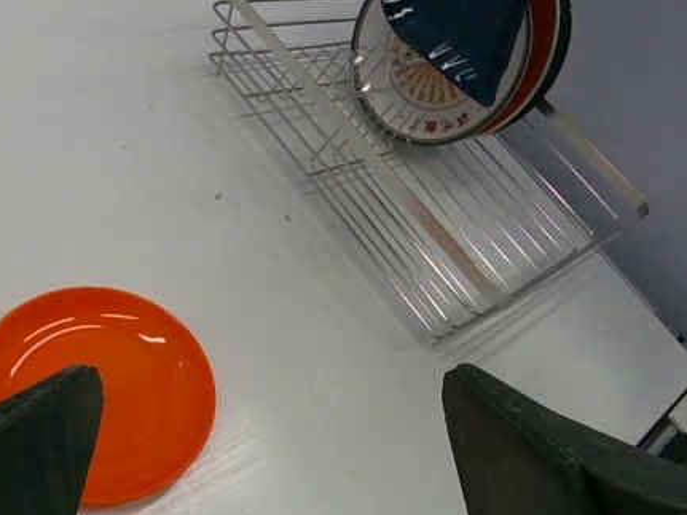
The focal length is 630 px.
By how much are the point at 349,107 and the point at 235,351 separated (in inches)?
14.64

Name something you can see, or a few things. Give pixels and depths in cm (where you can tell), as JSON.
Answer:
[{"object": "rack", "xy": [451, 228]}, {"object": "orange plate", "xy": [150, 405], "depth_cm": 39.4}]

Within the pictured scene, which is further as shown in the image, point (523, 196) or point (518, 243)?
point (523, 196)

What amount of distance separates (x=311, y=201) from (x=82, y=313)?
0.849 ft

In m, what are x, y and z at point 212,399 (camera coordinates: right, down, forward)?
(-0.088, 0.096, 0.411)

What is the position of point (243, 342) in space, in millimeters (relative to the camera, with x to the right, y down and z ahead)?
(-76, 64, 466)

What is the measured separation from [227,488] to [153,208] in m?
0.236

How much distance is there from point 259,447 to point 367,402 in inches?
4.09

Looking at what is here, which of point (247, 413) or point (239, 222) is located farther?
point (239, 222)

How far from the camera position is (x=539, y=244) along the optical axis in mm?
741

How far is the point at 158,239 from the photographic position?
1.596 ft

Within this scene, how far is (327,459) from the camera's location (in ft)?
1.440

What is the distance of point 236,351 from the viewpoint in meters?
0.458

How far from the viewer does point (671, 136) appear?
2.529ft

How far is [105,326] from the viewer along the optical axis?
41.2 cm

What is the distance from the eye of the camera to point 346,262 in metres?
0.573

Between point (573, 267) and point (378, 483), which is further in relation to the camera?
point (573, 267)

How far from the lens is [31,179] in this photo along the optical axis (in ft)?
1.521
